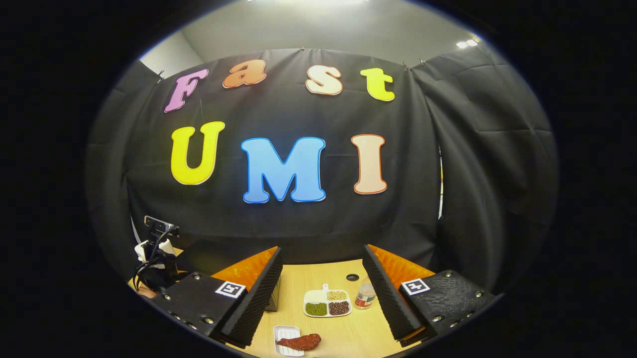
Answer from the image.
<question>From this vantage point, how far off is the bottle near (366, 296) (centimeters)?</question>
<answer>It's about 32.8 centimeters away.</answer>
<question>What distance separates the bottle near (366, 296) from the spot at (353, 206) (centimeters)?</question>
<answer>Somewhere around 43.5 centimeters.</answer>
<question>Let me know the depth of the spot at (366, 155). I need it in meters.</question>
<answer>Its depth is about 0.685 meters.</answer>
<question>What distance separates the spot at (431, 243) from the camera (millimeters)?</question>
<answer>The depth is 652 millimeters.</answer>
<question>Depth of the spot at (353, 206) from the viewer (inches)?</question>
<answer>It's 26.9 inches away.</answer>
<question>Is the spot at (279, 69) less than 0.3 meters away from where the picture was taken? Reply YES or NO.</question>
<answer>NO</answer>
